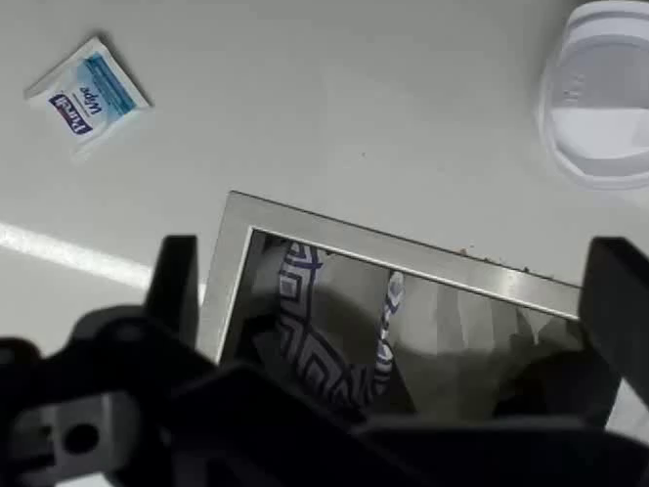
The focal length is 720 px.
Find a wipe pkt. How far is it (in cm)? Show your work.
Location: (87, 96)
Opposite edges: (60, 121), (123, 68)
Apparent size = √((123 − 60)² + (121 − 68)²) = 82 px
True size ≈ 5.0 cm
Distance from the camera = focal length × true size / apparent size = 720 × 5.0 / 82 = 43.9 cm
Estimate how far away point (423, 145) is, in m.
0.38
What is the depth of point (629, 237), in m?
0.37
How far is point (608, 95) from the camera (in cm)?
34.1
